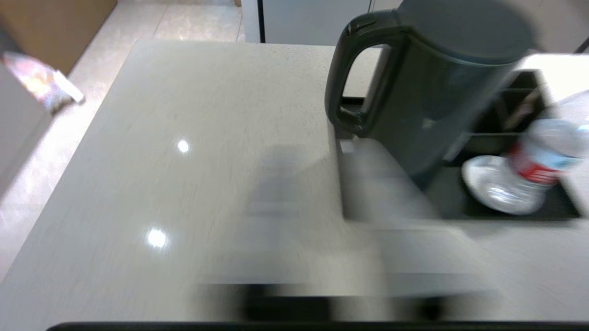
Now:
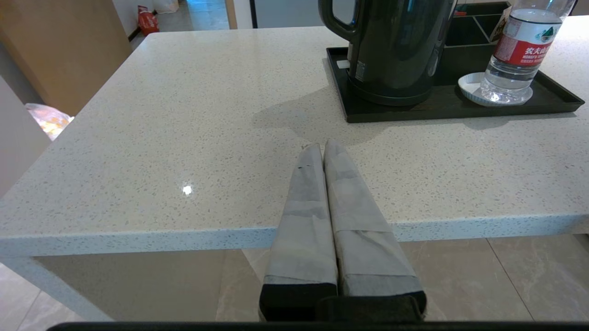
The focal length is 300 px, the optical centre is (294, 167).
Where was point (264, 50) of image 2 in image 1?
[264, 84]
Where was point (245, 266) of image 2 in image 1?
hidden
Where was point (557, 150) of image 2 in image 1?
[546, 277]
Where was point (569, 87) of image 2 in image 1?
[578, 181]
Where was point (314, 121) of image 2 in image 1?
[309, 211]
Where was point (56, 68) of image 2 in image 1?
[34, 16]
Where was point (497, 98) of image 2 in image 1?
[500, 202]
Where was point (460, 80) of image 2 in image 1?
[468, 167]
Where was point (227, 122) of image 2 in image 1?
[218, 204]
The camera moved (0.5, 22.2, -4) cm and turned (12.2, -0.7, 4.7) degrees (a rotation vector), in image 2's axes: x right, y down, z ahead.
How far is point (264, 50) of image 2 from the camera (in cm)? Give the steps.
In image 1: (264, 84)
Lens distortion: small
Without the rotation = (264, 84) rotated by (-12.2, 0.7, -4.7) degrees = (265, 152)
Shift in y = 152 - 50 = 102 px
Pixels from centre = 152 - 167 = -15 px
Depth = (focal length * move down - pixels from centre * move ahead) / shift = (300 * 22.2 - (-15) * (-4)) / 102 = (6660 - 60) / 102 = 6600 / 102 = 64.7 cm
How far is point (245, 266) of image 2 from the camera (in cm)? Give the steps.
In image 1: hidden, so can't triangulate
Estimated depth: about 122.4 cm
